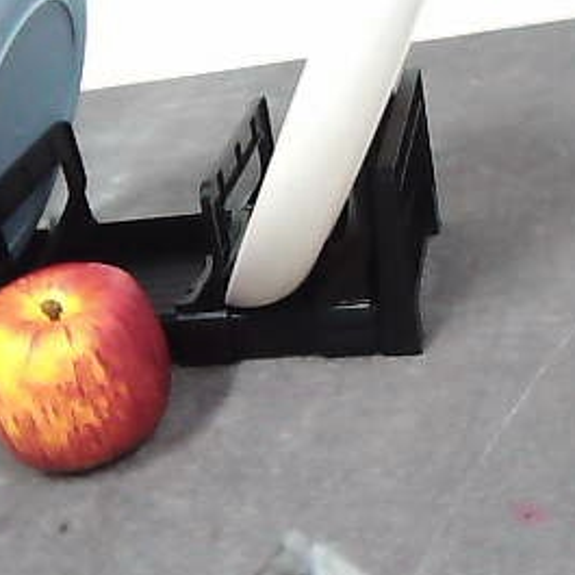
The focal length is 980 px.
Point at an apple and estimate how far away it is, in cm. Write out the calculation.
Pixel: (68, 365)
Opposite edges: (29, 273), (110, 461)
Apparent size = sqrt((110 - 29)^2 + (461 - 273)^2) = 205 px
Actual size ≈ 7.5 cm
Distance = focal length * actual size / apparent size = 980 * 7.5 / 205 = 35.9 cm
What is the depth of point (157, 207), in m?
0.571
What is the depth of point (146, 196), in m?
0.589
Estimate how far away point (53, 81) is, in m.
0.444
